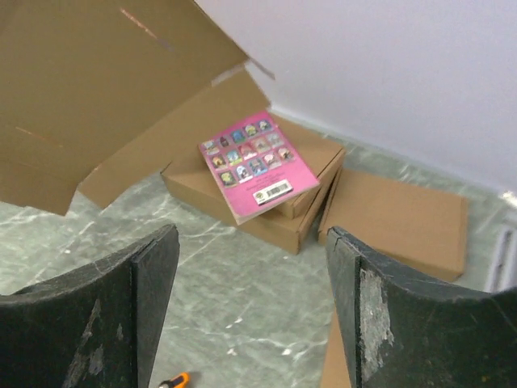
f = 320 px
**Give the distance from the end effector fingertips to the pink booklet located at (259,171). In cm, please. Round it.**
32 cm.

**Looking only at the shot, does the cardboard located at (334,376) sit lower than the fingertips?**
Yes.

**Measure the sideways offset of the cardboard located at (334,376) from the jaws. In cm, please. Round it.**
Right 9 cm.

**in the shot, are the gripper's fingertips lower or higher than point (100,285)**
Higher.

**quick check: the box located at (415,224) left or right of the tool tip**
Right.

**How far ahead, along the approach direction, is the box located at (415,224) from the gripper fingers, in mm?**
179 mm.

